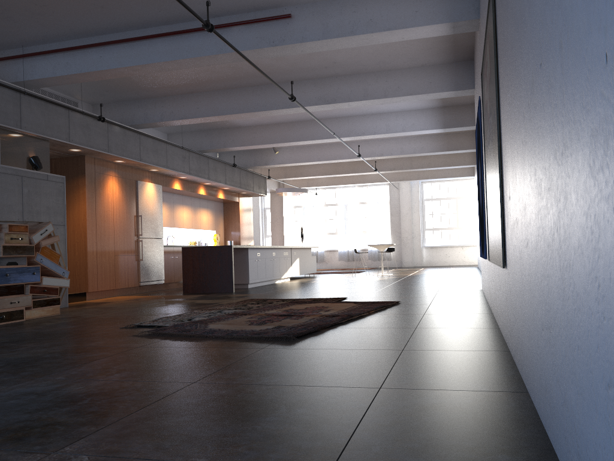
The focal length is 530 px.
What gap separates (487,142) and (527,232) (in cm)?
312

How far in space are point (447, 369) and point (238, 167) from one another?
42.4 ft

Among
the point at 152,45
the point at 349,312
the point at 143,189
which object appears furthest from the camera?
the point at 143,189

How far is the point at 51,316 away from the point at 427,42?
22.4 ft

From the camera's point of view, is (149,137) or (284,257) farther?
(284,257)

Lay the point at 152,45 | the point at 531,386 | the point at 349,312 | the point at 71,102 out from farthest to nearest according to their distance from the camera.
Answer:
1. the point at 71,102
2. the point at 152,45
3. the point at 349,312
4. the point at 531,386

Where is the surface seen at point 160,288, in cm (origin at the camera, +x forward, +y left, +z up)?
(1236, 392, -108)

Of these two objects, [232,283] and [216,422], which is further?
[232,283]

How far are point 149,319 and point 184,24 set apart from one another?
4022mm

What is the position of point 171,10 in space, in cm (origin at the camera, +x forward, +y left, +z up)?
(694, 207, 302)

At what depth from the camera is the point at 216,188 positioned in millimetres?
15248

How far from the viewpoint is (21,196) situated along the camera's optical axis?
7849mm

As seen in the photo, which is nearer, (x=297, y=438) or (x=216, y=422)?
(x=297, y=438)

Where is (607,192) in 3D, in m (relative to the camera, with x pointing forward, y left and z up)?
(1.09, -0.57, 0.10)

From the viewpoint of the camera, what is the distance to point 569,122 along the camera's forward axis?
1.43 m

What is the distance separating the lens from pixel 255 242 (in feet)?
82.5

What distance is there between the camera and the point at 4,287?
6.68m

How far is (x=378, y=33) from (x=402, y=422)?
5562 millimetres

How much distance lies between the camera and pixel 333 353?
386 cm

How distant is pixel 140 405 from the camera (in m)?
2.67

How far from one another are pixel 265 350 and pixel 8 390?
1.71 metres

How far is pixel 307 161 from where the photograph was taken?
1593 cm

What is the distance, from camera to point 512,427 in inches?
85.0
